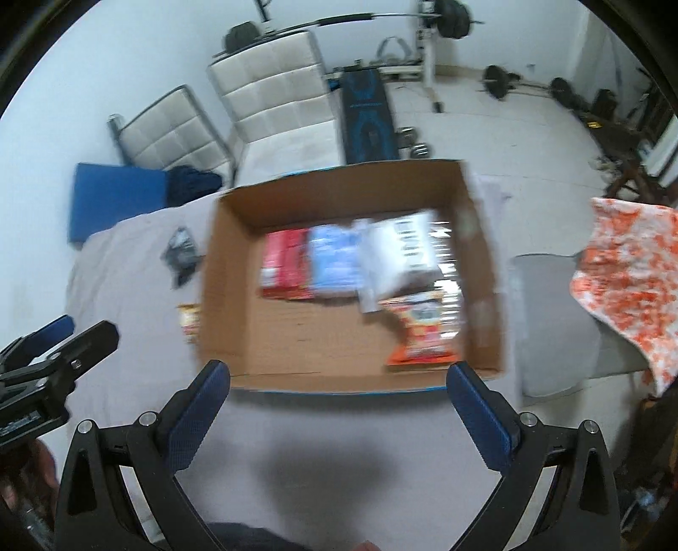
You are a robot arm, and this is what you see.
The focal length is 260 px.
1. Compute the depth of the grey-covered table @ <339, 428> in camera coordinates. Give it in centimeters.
about 30.9 centimetres
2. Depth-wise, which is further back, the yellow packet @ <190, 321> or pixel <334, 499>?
the yellow packet @ <190, 321>
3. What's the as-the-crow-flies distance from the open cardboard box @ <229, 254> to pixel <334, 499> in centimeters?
about 38.3 centimetres
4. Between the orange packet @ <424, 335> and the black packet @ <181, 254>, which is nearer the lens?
the orange packet
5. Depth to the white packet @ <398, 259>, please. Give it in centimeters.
about 29.5 centimetres
